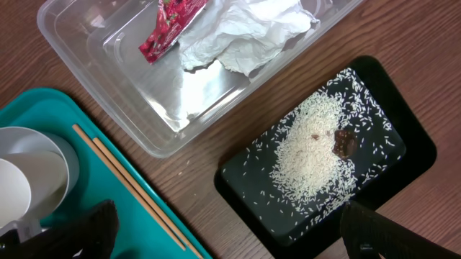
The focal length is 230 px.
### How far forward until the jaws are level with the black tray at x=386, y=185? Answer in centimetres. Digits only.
21.2

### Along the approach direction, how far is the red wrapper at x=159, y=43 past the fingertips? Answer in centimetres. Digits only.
24.0

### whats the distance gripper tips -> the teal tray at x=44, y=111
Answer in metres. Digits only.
0.344

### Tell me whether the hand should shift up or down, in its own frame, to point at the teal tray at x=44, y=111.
down

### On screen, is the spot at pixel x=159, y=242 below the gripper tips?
yes

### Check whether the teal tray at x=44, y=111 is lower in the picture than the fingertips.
no

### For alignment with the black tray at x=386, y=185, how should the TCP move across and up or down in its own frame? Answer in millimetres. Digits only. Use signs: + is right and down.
[+237, +153]

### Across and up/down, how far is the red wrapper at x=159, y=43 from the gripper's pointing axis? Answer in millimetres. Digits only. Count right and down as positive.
[-89, -47]

